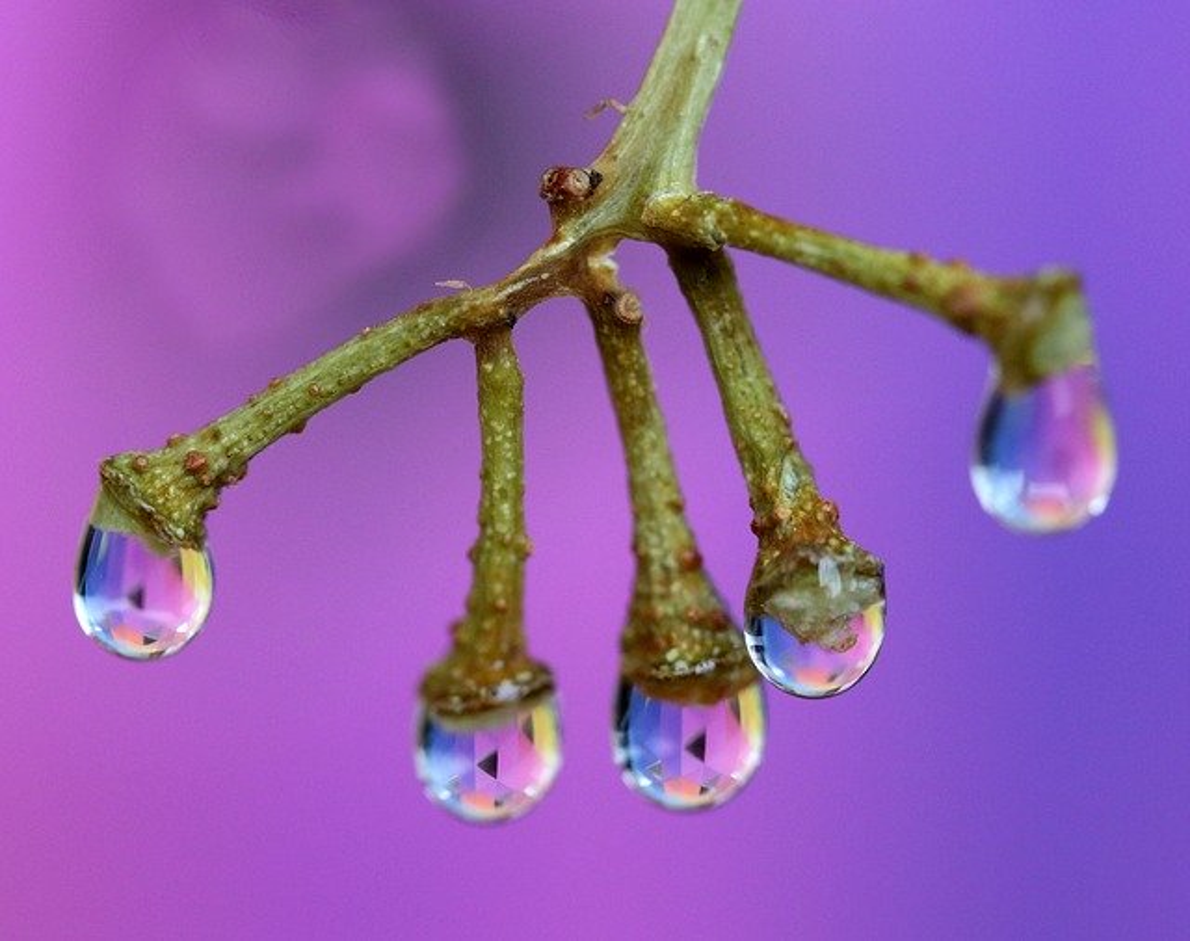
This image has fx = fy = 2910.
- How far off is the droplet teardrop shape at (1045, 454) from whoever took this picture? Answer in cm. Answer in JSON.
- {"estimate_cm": 6.6}
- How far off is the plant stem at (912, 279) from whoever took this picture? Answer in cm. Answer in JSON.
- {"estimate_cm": 6.4}
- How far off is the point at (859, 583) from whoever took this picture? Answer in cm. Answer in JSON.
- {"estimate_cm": 7.6}
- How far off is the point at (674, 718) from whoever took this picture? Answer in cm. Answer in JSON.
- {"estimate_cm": 7.6}
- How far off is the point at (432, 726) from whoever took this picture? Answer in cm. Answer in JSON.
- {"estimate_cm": 7.6}
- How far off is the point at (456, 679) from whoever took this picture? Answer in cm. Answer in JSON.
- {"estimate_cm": 7.4}
